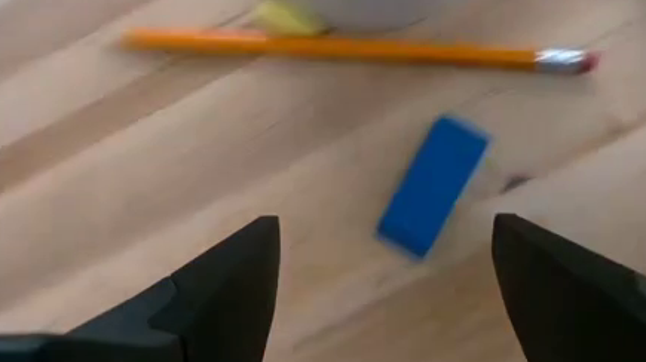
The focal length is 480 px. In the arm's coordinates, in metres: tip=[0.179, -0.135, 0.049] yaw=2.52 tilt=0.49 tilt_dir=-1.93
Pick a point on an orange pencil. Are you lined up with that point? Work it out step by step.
Orange pencil: pixel (352, 48)
Spot straight below the gripper: (401, 223)
Error right in the image: about -0.017 m
Error up in the image: about 0.063 m
Image right, in the arm's axes = (cos(yaw), sin(yaw)) = (cos(2.52), sin(2.52)) = (-0.813, 0.582)
Image up, in the arm's axes = (-sin(yaw), cos(yaw)) = (-0.582, -0.813)
Move = error right * image right + error up * image up = -0.017 * (-0.813, 0.582) + 0.063 * (-0.582, -0.813) = (-0.023, -0.061) m
Goal = tip + move = (0.179, -0.135) + (-0.023, -0.061) = (0.156, -0.196) m
Distance to move = sqrt((-0.023)^2 + (-0.061)^2) = 0.065 m
Lined up (within 0.02 m)? 0.065 >= 0.02, so no
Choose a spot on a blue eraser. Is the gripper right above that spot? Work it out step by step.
Blue eraser: pixel (434, 186)
Spot straight below the gripper: (401, 223)
Error right in the image: about 0.011 m
Error up in the image: about 0.013 m
Image right, in the arm's axes = (cos(yaw), sin(yaw)) = (cos(2.52), sin(2.52)) = (-0.813, 0.582)
Image up, in the arm's axes = (-sin(yaw), cos(yaw)) = (-0.582, -0.813)
Move = error right * image right + error up * image up = 0.011 * (-0.813, 0.582) + 0.013 * (-0.582, -0.813) = (-0.017, -0.004) m
Goal = tip + move = (0.179, -0.135) + (-0.017, -0.004) = (0.162, -0.139) m
Distance to move = sqrt((-0.017)^2 + (-0.004)^2) = 0.017 m
Lined up (within 0.02 m)? 0.017 < 0.02, so yes
